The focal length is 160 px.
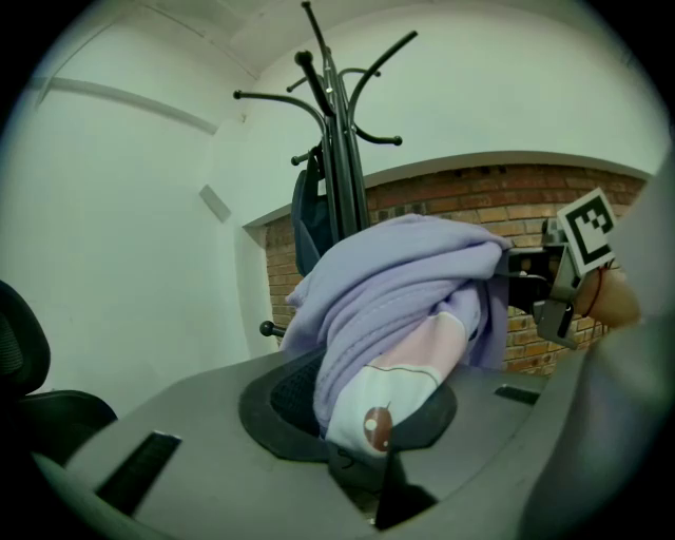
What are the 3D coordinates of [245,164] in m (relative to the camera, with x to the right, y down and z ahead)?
(-0.582, -0.652, 0.802)

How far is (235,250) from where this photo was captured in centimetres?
78.7

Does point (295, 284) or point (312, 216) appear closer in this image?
point (312, 216)

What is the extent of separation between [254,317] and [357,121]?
1.081m

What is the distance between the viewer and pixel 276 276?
2.955 feet

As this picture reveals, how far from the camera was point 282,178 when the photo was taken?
2.150 ft

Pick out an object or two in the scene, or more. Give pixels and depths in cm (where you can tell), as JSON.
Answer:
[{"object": "lilac fleece garment", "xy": [405, 301]}, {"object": "dark garment", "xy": [308, 222], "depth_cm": 22.1}]

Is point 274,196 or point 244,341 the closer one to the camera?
point 274,196

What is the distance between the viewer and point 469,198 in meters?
0.448

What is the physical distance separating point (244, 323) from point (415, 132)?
1145 millimetres

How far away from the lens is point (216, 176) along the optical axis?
0.702m

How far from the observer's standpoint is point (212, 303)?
71.4 cm

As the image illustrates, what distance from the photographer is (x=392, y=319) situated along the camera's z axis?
0.257 ft

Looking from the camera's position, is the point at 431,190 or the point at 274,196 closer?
the point at 431,190

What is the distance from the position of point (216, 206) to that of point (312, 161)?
0.855 m

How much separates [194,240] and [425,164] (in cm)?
108.4

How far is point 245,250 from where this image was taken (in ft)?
2.740

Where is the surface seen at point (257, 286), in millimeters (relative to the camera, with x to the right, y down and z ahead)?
(-482, 106, 887)
